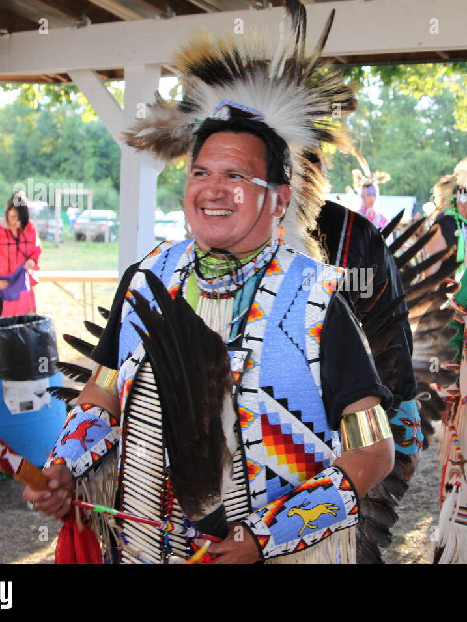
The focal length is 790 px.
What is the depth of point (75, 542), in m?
1.639
